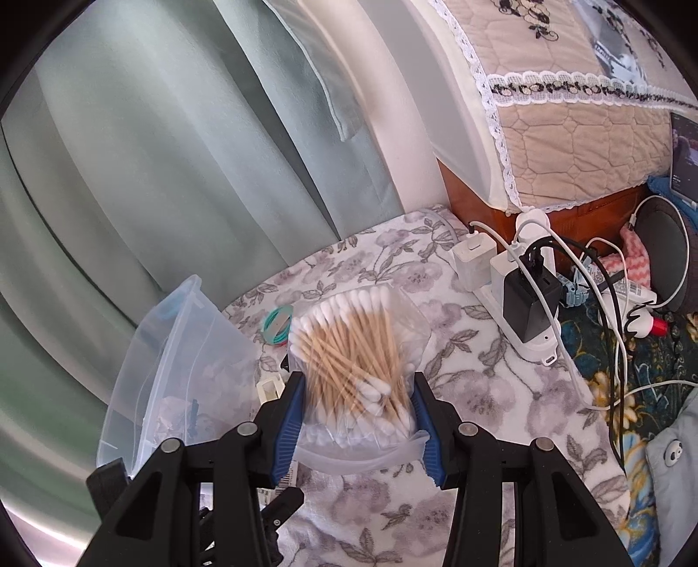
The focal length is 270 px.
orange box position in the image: Orange box not visible
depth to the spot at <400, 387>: 0.104 meters
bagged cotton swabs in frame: Yes
